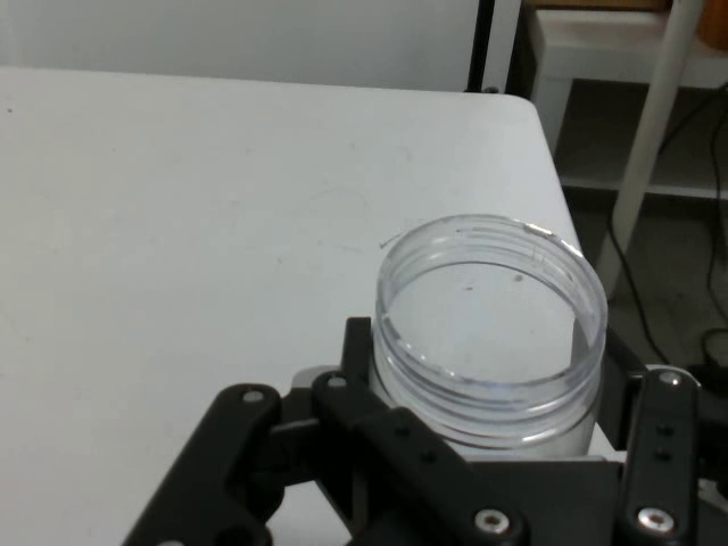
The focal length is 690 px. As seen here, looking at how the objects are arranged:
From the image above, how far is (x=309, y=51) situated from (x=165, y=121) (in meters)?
0.51

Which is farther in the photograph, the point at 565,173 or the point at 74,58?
the point at 565,173

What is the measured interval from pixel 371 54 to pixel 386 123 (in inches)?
19.12

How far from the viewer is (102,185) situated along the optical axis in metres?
0.56

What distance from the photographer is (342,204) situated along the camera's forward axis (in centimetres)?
54.9

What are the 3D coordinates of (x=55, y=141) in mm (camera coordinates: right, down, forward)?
(-270, -114, 604)

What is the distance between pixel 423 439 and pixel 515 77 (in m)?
1.30

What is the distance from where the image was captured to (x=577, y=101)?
56.81 inches

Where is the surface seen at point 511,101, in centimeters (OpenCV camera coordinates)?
(14.9, -17.4, 70.4)

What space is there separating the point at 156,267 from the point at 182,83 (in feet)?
0.96

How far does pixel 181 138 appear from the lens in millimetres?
618

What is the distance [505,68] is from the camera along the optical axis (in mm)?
1085

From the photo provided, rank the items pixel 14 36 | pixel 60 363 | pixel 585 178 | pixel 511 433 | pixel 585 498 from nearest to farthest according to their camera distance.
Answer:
1. pixel 585 498
2. pixel 511 433
3. pixel 60 363
4. pixel 14 36
5. pixel 585 178

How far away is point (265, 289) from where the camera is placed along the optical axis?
0.47 metres

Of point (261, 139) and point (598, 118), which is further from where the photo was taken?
point (598, 118)

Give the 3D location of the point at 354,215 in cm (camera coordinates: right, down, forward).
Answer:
(-0.9, -4.4, 53.9)

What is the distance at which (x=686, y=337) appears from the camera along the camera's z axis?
1.21m

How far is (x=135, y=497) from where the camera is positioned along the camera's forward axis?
0.34 meters

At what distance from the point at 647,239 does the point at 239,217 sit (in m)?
1.12

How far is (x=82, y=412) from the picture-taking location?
383 mm

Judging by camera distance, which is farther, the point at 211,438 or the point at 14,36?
the point at 14,36

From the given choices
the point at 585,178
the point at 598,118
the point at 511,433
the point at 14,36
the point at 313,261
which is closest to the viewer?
the point at 511,433

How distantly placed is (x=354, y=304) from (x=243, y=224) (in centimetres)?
12.0
